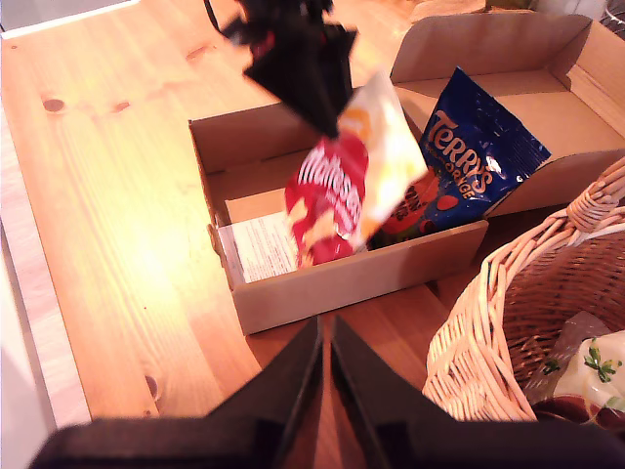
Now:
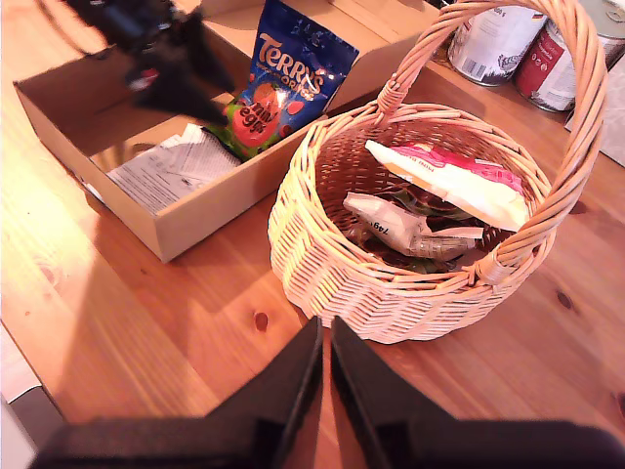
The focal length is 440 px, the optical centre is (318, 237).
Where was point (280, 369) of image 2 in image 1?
on the gripper
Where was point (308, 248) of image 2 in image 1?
hidden
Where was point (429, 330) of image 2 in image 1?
out of view
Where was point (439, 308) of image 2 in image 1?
out of view
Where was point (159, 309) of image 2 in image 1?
hidden
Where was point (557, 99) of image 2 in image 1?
out of view
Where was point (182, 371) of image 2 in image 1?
out of view
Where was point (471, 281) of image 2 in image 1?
out of view
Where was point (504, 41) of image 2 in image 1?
out of view
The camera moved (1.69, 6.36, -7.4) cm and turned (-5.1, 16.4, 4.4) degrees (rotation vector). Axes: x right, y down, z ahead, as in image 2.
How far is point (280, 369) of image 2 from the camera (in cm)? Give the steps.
Same point in image 1: it moves with the camera, so can't triangulate
Depth by eye ≈ 9.6 cm
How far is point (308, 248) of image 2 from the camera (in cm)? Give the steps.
Same point in image 1: hidden, so can't triangulate
Depth by eye ≈ 31.3 cm
